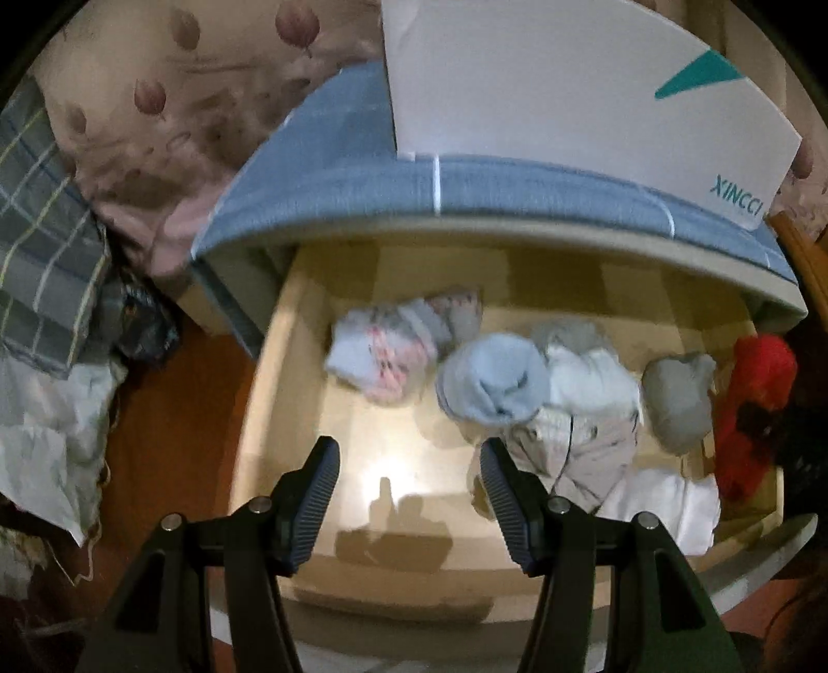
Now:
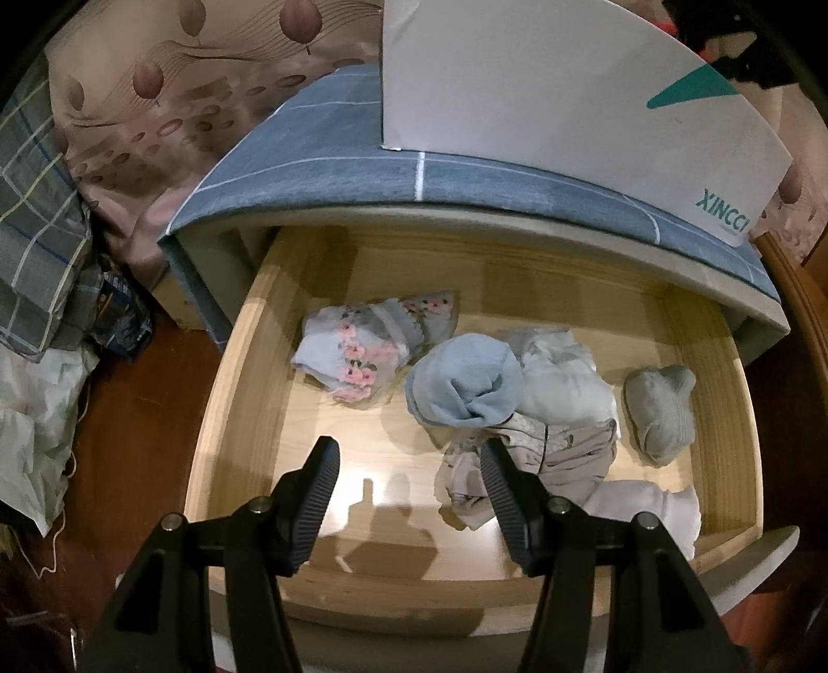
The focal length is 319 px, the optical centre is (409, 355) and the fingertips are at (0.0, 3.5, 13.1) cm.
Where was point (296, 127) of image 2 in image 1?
[309, 137]
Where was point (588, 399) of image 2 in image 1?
[611, 390]
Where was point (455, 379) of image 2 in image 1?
[482, 378]
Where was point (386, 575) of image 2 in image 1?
[408, 566]
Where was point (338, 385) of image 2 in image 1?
[371, 387]
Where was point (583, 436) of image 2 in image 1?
[607, 427]
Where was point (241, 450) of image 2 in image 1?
[281, 452]
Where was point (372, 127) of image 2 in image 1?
[385, 133]
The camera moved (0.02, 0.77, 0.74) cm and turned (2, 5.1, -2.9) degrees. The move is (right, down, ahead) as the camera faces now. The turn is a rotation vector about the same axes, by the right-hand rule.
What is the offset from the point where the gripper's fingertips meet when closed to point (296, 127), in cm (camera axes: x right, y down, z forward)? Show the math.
Match in image 1: (309, 137)
Lens distortion: too large to triangulate
Estimated depth: about 17.2 cm
Right of the camera: about -8.0 cm
Down from the camera: about -16.2 cm
From the fingertips = (right, down, depth) - fingertips = (-8.0, -16.2, 17.2) - (0.0, 3.5, 13.1) = (-8.0, -19.7, 4.1) cm
If I closed now, would that point be between the fingertips? no
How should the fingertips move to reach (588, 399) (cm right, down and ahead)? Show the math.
Match in image 1: (611, 390)
Lens distortion: too large to triangulate
Estimated depth: about 20.0 cm
Right of the camera: about 12.7 cm
Down from the camera: about 3.1 cm
From the fingertips = (right, down, depth) - fingertips = (12.7, 3.1, 20.0) - (0.0, 3.5, 13.1) = (12.7, -0.4, 6.9) cm
If I closed now, would that point be between the fingertips? no
